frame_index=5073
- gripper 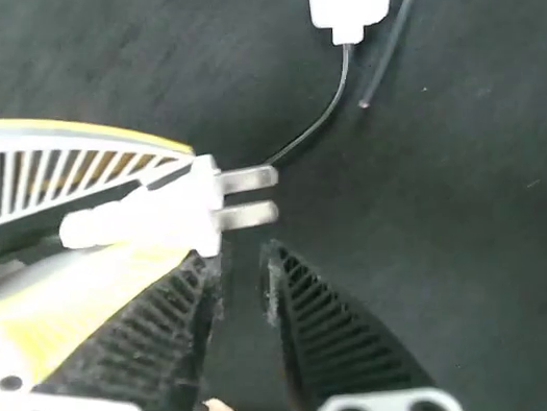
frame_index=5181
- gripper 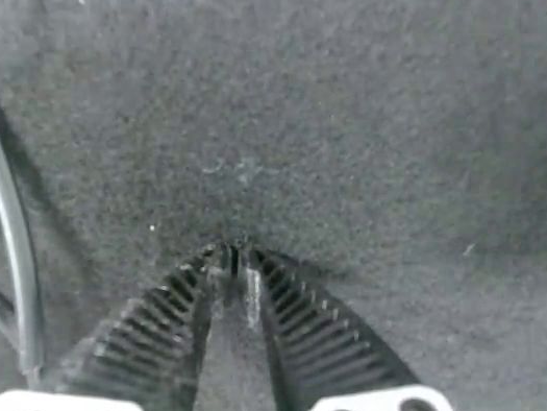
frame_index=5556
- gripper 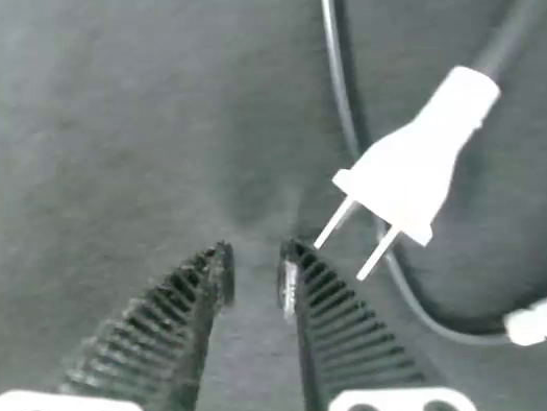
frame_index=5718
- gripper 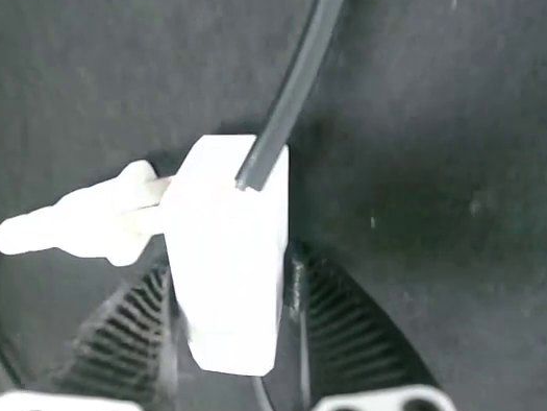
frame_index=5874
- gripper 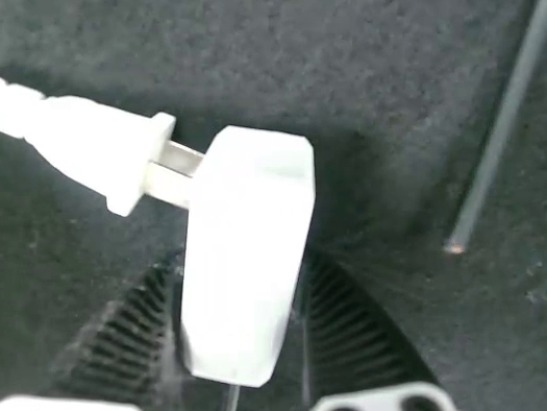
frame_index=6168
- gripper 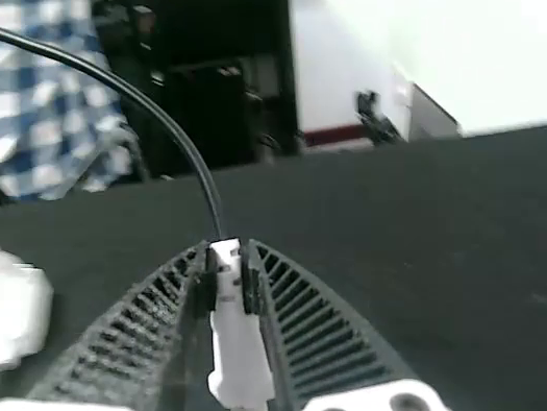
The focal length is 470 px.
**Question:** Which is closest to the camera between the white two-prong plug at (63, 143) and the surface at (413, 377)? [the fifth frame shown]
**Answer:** The surface at (413, 377).

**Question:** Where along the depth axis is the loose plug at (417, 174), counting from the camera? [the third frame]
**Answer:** About 0.112 m.

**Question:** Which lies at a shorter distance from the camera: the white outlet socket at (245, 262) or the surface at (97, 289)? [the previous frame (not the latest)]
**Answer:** The white outlet socket at (245, 262).

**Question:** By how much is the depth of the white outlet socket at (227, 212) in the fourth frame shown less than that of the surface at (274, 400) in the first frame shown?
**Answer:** 0.184 m.

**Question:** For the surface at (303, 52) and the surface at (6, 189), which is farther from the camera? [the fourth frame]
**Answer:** The surface at (6, 189).

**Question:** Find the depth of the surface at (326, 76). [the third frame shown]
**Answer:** About 0.113 m.

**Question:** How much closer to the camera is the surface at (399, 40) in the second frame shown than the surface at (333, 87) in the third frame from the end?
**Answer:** 0.027 m.

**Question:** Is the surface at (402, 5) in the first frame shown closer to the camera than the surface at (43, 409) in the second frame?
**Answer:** No.

